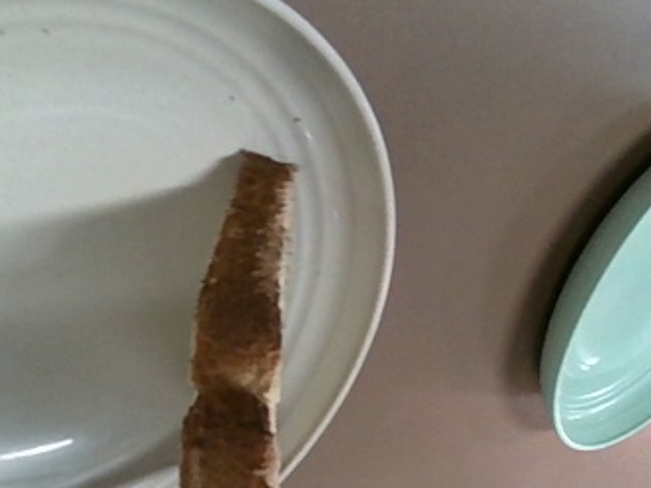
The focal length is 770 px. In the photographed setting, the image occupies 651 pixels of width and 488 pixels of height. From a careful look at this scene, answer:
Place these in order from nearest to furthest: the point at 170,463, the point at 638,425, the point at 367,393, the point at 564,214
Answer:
1. the point at 170,463
2. the point at 367,393
3. the point at 564,214
4. the point at 638,425

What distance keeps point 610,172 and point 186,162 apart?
0.23 m

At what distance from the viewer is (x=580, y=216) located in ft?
1.18

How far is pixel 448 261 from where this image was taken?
31.5 centimetres

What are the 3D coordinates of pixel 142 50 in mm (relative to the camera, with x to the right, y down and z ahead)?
(-42, -44, 183)

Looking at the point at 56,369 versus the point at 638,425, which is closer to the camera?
the point at 56,369

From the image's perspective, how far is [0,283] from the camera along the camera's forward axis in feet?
0.61

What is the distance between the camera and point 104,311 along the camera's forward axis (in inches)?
8.15

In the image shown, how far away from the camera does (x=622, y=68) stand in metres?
0.33

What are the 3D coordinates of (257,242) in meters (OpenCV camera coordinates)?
(-0.015, 0.000, 0.169)

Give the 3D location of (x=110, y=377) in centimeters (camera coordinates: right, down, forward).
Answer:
(-6.2, 3.9, 21.8)

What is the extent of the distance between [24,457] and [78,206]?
0.08 meters

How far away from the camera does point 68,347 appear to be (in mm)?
205

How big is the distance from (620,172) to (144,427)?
24.7 cm

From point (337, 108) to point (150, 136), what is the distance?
0.05 metres

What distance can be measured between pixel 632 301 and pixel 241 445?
0.35 m

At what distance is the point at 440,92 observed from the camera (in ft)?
0.88

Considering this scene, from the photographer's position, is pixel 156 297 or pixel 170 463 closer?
pixel 156 297

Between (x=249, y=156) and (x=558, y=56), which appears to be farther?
(x=558, y=56)

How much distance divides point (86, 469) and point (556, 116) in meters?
0.22

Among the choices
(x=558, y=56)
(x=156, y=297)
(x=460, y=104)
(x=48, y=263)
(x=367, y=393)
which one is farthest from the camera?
(x=367, y=393)

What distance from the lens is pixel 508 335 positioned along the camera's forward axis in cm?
37.3

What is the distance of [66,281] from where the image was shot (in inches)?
7.73
